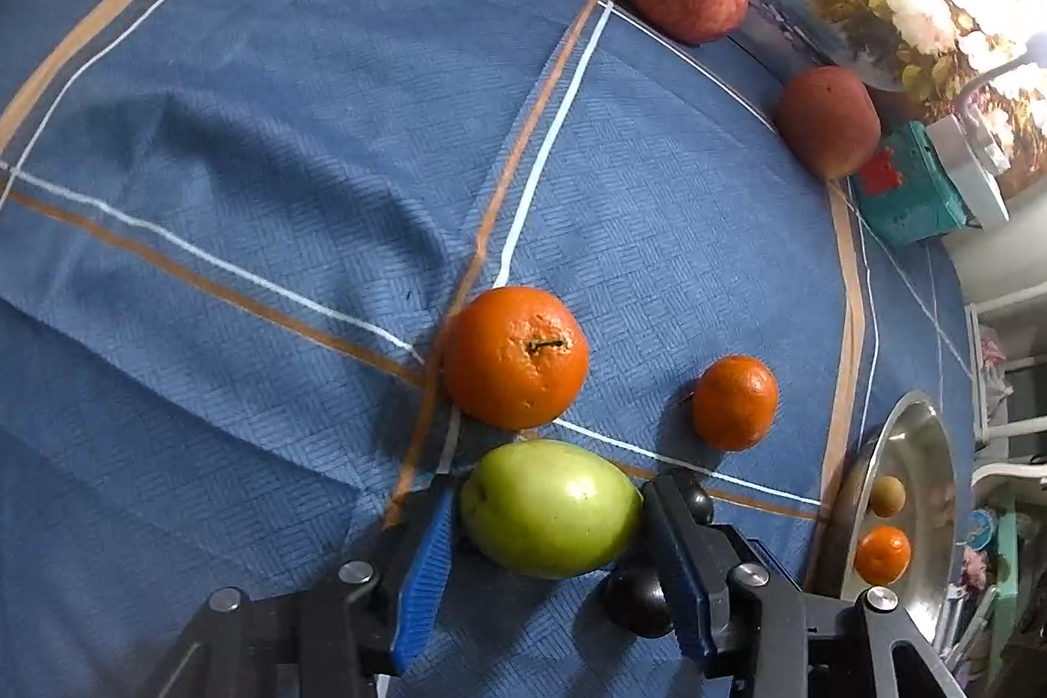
Assuming the large round orange at 516,356 stays put, should the smooth oval green fruit at 552,509 be carried down or up in the picture to reach it? Answer: up
Give the horizontal direction the smaller orange at 734,403 has to move in to be centred in the image. Answer: left
Pretend the robot grabs the smaller orange at 734,403 and brings it to the smooth oval green fruit at 552,509. Does the gripper carry it left or right in the frame? Answer: left
With the smaller orange at 734,403 as the destination, does the smooth oval green fruit at 552,509 travel closer to the camera or farther from the camera? Answer: farther
Express, in the camera's frame, the shift needed to bring the smaller orange at 734,403 to the location of the small glossy black fruit at 637,601: left/right, up/down, forward/back. (in mm) Count right and down and forward as positive. Answer: [-37, +61, -22]
In this gripper camera view, is the large round orange at 516,356 too wide to fit between fingers that open to 50 mm? Answer: No.
Which side of the smaller orange at 734,403 is the large round orange at 516,356 on in the image, left or right? Answer: left
